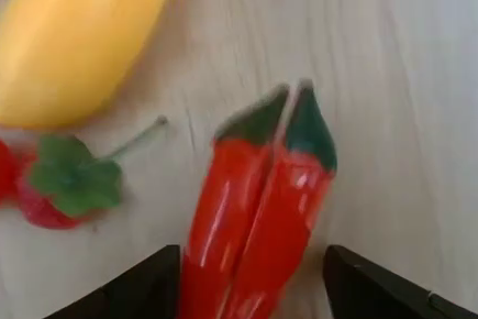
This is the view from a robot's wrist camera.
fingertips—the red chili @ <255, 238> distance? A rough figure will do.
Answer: Approximately 0.03 m.
